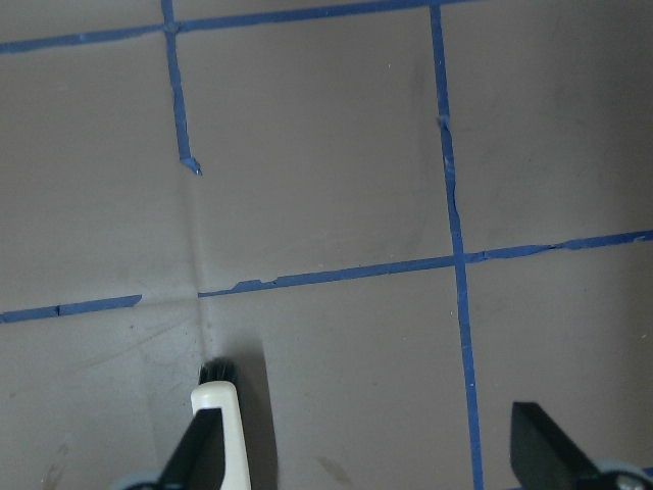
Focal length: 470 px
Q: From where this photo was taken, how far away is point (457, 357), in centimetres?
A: It's about 46.4 cm away.
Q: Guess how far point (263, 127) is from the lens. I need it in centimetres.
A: That's 43.8 cm.
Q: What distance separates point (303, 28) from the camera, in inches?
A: That's 17.0 in.
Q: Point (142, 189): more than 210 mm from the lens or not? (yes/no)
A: Yes
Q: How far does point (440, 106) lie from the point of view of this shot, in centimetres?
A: Approximately 44.4 cm.
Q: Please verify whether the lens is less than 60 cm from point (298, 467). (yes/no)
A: Yes
